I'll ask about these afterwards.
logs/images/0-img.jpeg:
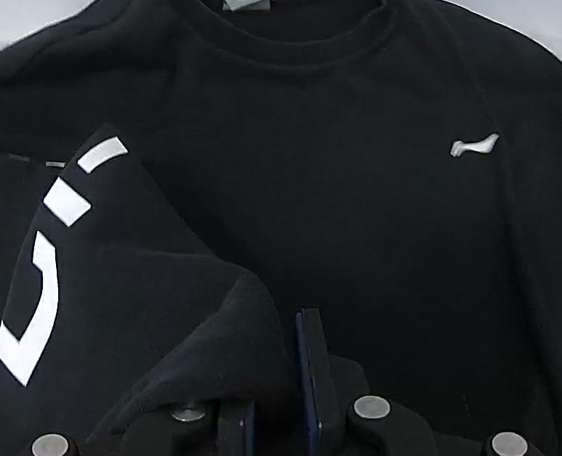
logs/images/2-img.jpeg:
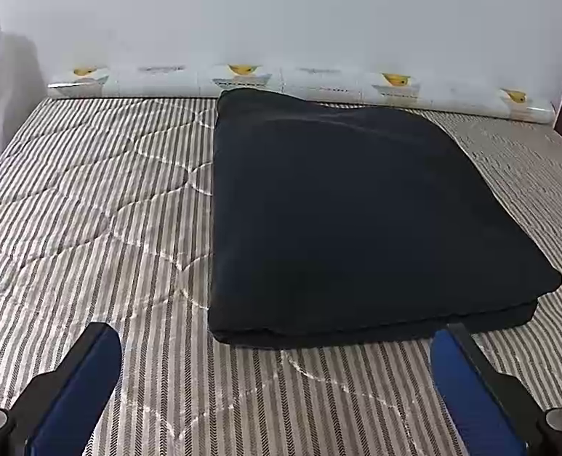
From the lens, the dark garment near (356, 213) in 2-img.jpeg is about 13.8 inches away.
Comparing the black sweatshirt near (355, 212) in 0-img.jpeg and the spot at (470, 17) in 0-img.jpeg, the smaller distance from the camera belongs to the black sweatshirt near (355, 212) in 0-img.jpeg.
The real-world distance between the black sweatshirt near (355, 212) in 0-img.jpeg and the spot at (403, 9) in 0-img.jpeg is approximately 6.4 inches.
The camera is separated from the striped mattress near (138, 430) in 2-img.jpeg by 9.9 inches.
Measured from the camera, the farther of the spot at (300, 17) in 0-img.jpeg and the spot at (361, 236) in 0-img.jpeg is the spot at (300, 17) in 0-img.jpeg.
